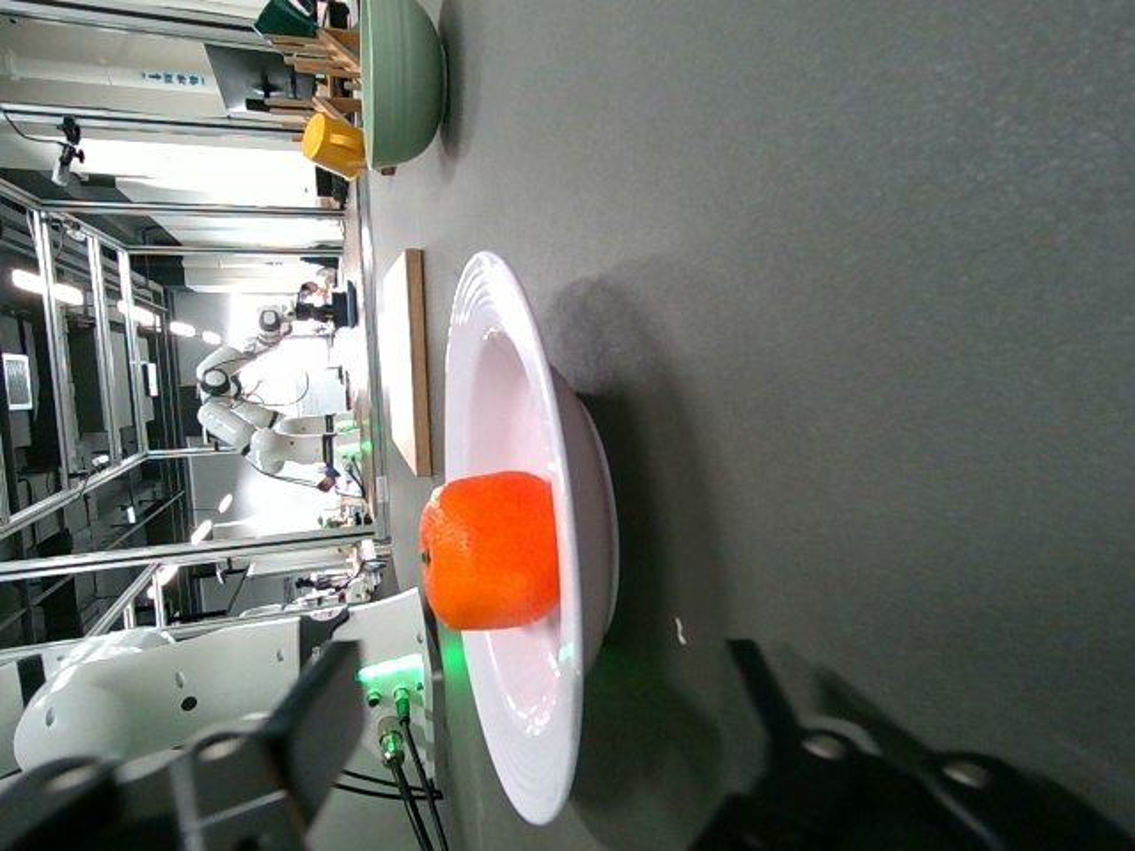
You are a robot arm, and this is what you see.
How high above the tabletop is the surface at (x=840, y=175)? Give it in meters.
0.000
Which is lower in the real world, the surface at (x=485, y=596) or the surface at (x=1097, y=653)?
surface at (x=1097, y=653)
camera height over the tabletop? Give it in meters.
0.093
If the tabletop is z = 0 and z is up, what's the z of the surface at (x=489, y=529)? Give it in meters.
0.038
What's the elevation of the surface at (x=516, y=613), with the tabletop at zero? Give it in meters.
0.028
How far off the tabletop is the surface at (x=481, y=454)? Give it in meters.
0.024
